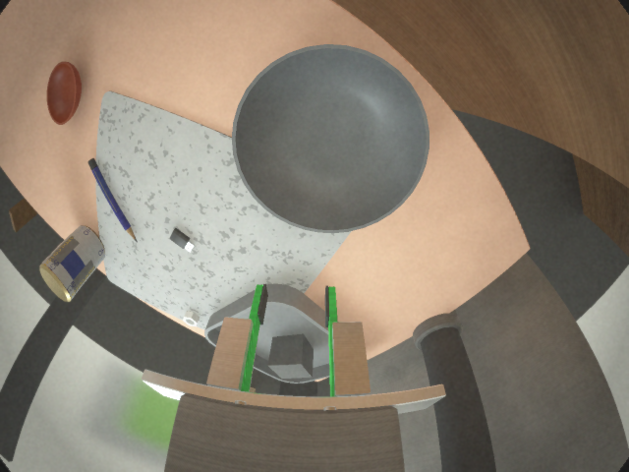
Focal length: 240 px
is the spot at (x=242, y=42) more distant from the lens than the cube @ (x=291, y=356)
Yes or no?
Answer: No.
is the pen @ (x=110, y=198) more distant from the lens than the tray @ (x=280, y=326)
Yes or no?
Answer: No.
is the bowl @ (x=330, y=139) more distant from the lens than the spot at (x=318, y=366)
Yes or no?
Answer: No.
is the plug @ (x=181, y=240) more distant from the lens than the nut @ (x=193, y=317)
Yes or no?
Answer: No.
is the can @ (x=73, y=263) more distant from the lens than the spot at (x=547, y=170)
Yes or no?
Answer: No.
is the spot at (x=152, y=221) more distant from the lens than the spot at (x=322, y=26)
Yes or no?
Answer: Yes.
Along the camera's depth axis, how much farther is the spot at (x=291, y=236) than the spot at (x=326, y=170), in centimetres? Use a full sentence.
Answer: The depth of the spot at (x=291, y=236) exceeds that of the spot at (x=326, y=170) by 4.8 centimeters.
